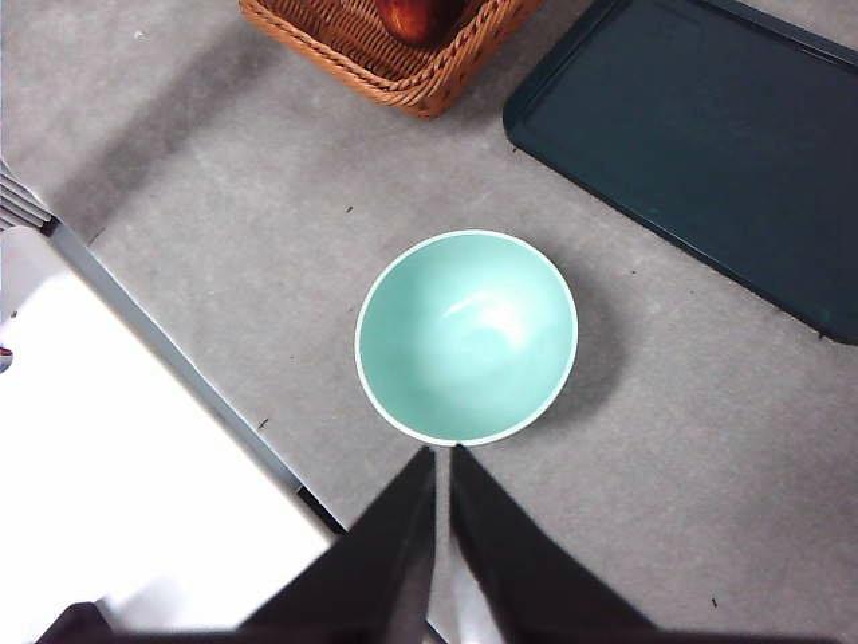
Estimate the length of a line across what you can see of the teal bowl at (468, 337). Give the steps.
Real size ≈ 12.2 cm
Edge pixels: (355, 338), (577, 338)
Size in the image = 577 - 355 = 222 px
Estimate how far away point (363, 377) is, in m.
0.329
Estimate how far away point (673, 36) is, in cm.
40.6
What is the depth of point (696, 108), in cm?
38.5
